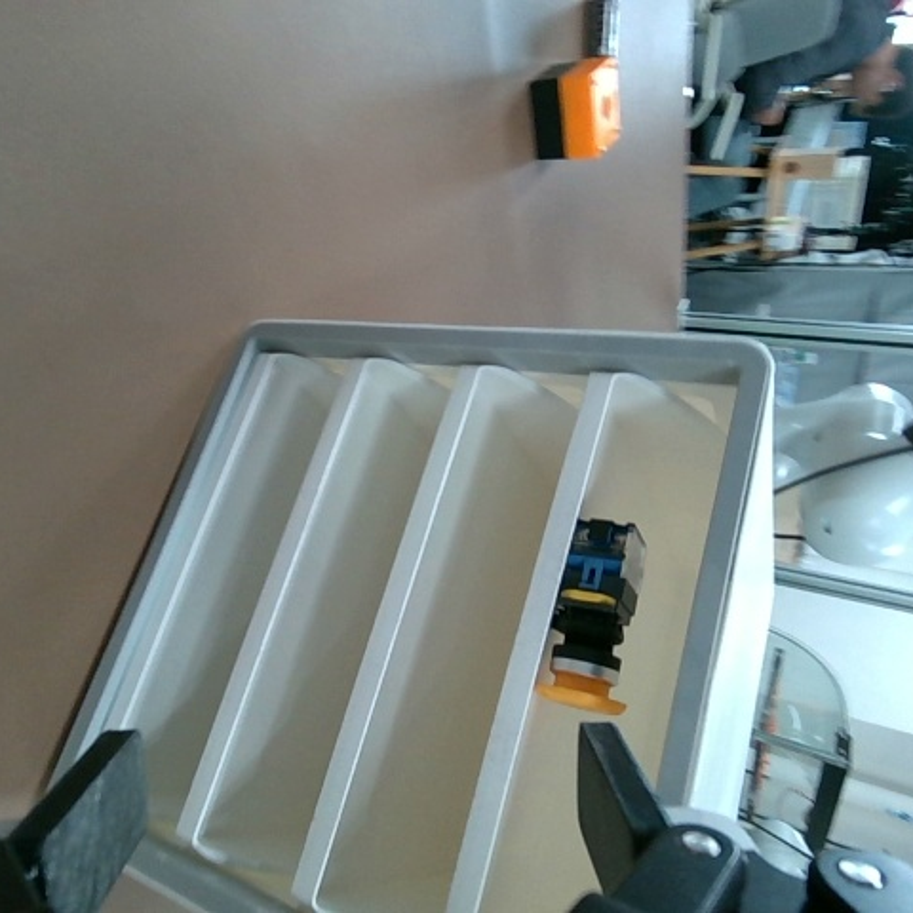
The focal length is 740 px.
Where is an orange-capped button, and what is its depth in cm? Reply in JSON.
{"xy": [592, 619], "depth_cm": 31.1}
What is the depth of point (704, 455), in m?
0.330
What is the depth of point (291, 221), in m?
0.466
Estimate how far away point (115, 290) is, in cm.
36.2
